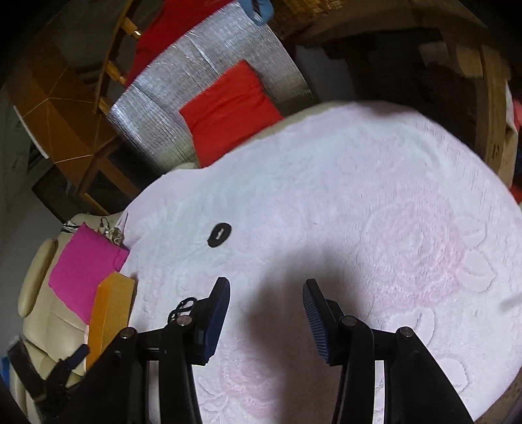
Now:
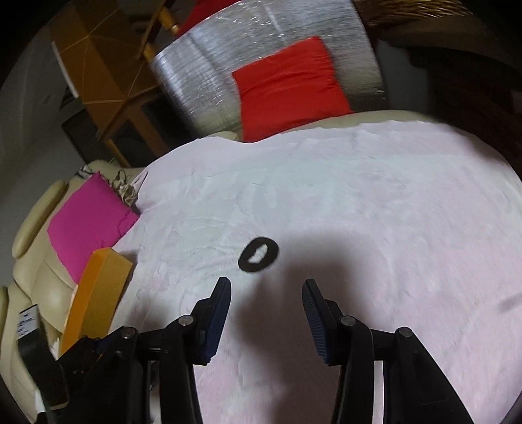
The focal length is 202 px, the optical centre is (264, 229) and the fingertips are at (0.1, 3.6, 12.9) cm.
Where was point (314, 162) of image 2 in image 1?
[250, 167]
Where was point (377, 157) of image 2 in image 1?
[292, 149]
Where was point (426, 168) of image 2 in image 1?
[327, 143]
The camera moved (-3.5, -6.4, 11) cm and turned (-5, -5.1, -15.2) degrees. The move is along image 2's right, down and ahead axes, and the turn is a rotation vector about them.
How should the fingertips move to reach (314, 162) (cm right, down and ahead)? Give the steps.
In image 1: (250, 167)
Lens distortion: too large to triangulate
Estimated depth ~ 31.9 cm
Right of the camera ~ 8.5 cm
Down from the camera ~ -11.4 cm
From the fingertips = (right, down, depth) - fingertips = (8.5, -11.4, 31.9) - (0.1, 3.6, 12.9) = (8.4, -15.0, 19.0) cm
Would closing now pinch that exact spot? no
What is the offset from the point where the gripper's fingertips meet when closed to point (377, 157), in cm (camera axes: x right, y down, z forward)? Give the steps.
In image 1: (292, 149)
Lens distortion: too large to triangulate
Estimated depth ~ 25.7 cm
Right of the camera ~ 17.4 cm
Down from the camera ~ -11.0 cm
From the fingertips = (right, down, depth) - fingertips = (17.4, -11.0, 25.7) - (0.1, 3.6, 12.9) = (17.3, -14.6, 12.8) cm
Would closing now pinch that exact spot? no
